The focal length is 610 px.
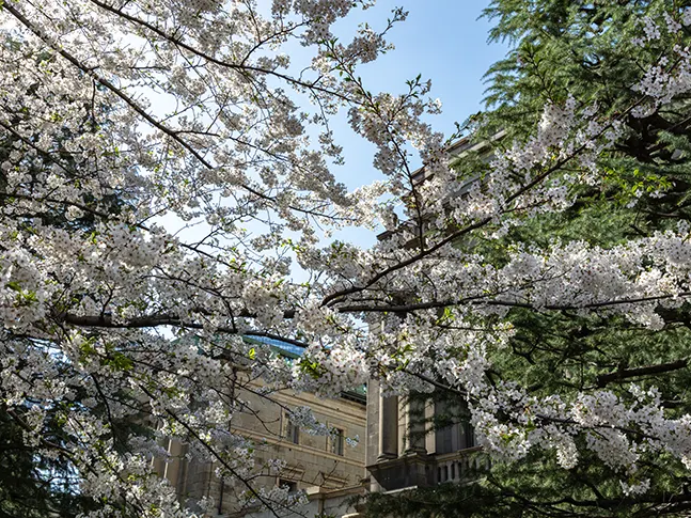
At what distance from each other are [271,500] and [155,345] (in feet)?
8.95

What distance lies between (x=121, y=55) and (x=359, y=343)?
4.73m

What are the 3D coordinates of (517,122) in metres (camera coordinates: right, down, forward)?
(2.96, -2.35, 10.48)

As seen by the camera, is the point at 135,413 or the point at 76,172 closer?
the point at 76,172

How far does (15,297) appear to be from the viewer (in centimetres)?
302

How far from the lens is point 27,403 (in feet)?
32.0

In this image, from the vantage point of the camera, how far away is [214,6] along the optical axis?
558cm

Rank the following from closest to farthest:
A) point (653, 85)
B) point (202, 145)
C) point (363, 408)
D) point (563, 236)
point (653, 85) < point (202, 145) < point (563, 236) < point (363, 408)

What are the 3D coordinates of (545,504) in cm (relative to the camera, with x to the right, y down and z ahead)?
(257, 316, 782)

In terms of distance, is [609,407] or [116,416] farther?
[116,416]

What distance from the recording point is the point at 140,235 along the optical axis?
379 cm

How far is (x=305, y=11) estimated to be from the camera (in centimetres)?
510

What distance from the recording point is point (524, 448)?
427 centimetres

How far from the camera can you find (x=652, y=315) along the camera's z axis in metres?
6.45

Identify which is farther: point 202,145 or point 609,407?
point 202,145

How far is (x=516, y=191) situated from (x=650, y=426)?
2151 millimetres

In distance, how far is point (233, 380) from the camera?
5.34 m

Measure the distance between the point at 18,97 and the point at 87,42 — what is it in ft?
3.97

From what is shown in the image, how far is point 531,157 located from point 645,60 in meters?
5.63

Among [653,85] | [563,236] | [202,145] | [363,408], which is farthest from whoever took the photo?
[363,408]

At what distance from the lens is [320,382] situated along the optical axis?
3846 millimetres

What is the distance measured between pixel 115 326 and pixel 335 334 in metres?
1.56

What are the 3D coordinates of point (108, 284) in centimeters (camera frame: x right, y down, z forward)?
(-169, 18, 436)
